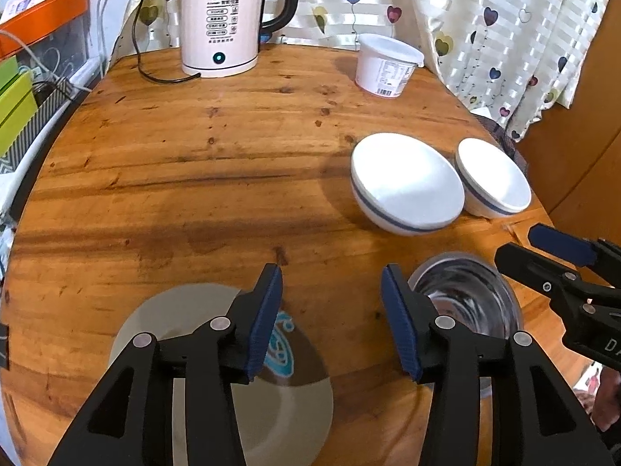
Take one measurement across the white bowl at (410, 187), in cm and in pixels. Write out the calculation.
Real size ≈ 10.7 cm
Opposite edges: (353, 151), (457, 217)
Size in pixels = √((457 − 353)² + (217 − 151)²) = 123 px
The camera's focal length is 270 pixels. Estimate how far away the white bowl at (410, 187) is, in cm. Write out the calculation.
Depth = focal length × real size / size in pixels = 270 × 10.7 / 123 = 23.5 cm
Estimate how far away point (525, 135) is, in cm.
86.7
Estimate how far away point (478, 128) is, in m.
0.464
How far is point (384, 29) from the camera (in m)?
0.586
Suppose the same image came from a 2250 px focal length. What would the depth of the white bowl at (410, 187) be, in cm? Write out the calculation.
Depth = focal length × real size / size in pixels = 2250 × 10.7 / 123 = 195.7 cm
